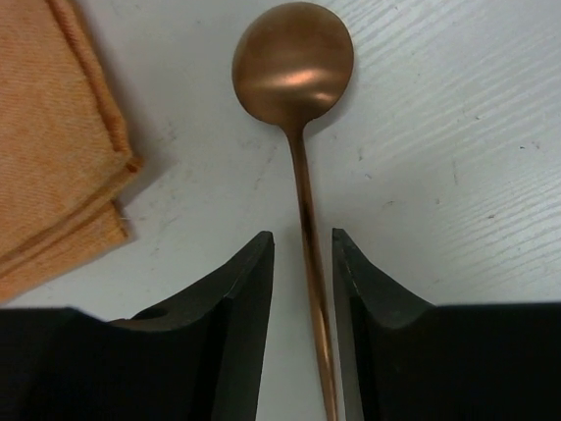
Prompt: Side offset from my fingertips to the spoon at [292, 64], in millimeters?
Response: left by 3 millimeters

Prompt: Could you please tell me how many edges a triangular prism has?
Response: Nine edges

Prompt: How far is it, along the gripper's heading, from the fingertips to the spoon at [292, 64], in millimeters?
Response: 44 millimeters

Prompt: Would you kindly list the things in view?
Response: A metal spoon, a folded orange cloth, a pale surface and two dark gripper fingers are in view.

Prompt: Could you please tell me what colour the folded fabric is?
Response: Orange

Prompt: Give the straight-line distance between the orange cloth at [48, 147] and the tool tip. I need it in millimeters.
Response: 118 millimeters

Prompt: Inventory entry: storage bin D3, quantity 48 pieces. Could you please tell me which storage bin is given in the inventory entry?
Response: Bin D3

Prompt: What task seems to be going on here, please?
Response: The gripper seems to be lined up to pick up a spoon.

